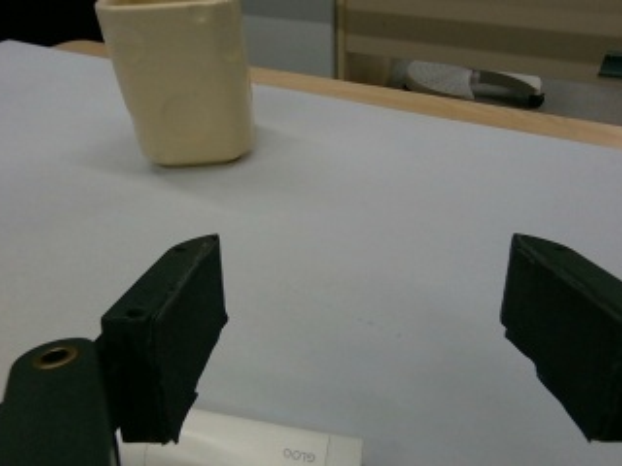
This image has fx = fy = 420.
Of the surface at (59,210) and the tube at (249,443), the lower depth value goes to the tube at (249,443).
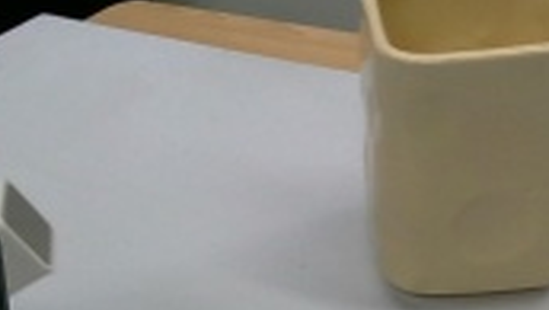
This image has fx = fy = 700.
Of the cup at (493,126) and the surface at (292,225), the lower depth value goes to the cup at (493,126).
